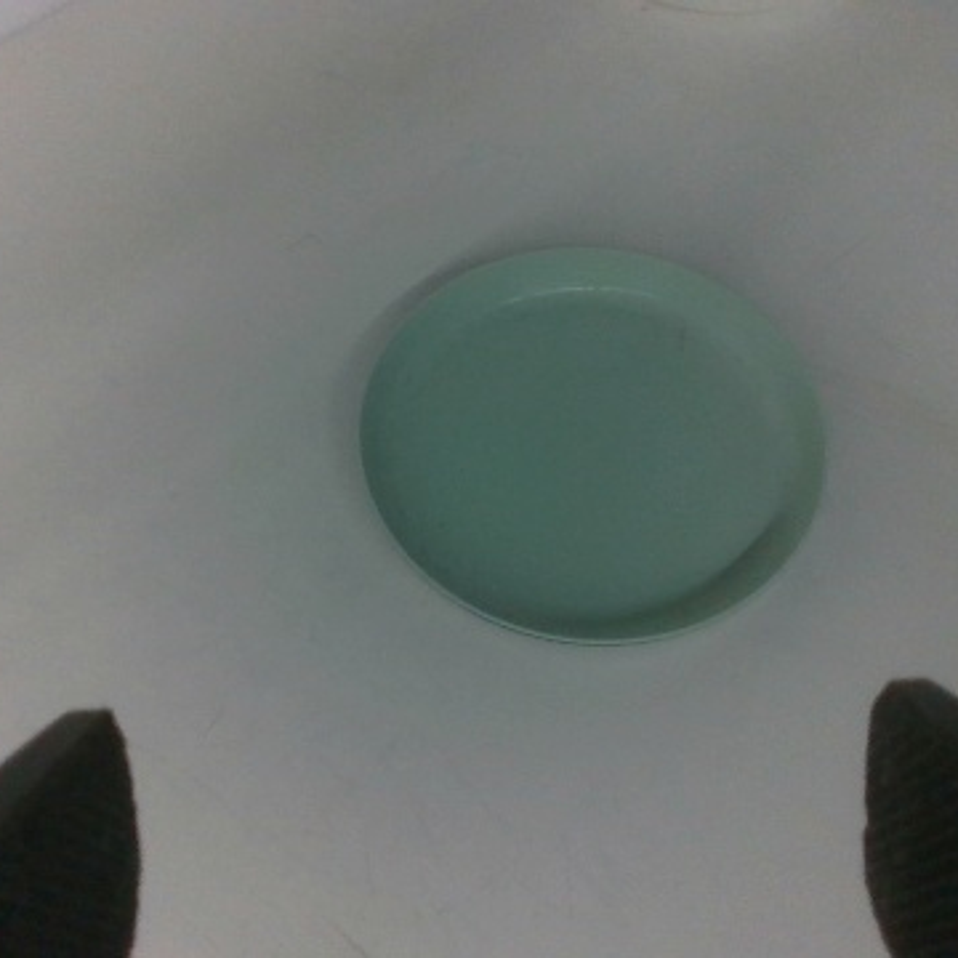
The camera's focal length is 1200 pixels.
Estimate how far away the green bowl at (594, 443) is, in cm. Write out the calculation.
Real span ≈ 18.7 cm
Edge pixels: (360, 445), (823, 445)
Apparent span = 823 − 360 = 463 px
Distance from the camera = focal length × real span ÷ apparent span = 1200 × 18.7 ÷ 463 = 48.5 cm
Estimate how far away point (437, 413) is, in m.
0.510
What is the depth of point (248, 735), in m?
0.441
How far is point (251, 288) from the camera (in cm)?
55.5
